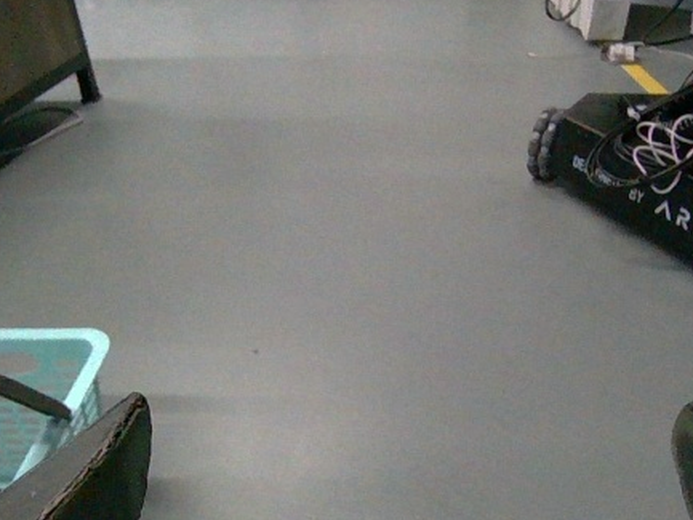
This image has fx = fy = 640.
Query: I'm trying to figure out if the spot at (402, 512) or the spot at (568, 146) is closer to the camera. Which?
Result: the spot at (402, 512)
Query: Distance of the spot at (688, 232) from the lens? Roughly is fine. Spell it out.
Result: ninety-nine centimetres
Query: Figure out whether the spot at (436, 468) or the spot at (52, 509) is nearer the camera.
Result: the spot at (52, 509)
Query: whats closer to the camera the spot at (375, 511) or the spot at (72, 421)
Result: the spot at (72, 421)
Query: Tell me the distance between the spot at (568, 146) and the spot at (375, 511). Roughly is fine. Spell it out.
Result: eighty-three centimetres
